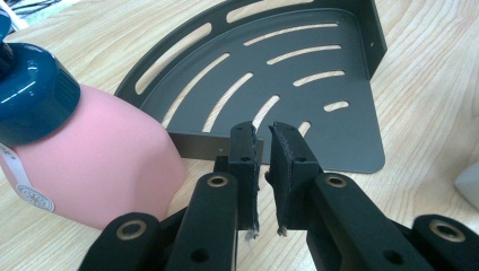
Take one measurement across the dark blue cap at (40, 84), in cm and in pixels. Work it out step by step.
True span ≈ 3.3 cm
Opposite edges: (40, 47), (40, 138)
Span in pixels = 138 - 47 = 91 px
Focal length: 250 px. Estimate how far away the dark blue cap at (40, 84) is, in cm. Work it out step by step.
Distance = focal length × true span / span in pixels = 250 × 3.3 / 91 = 9.1 cm
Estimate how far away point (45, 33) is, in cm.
31.1
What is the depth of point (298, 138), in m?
0.095
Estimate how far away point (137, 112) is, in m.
0.133
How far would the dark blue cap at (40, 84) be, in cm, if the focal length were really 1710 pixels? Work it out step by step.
Distance = focal length × true span / span in pixels = 1710 × 3.3 / 91 = 62.0 cm
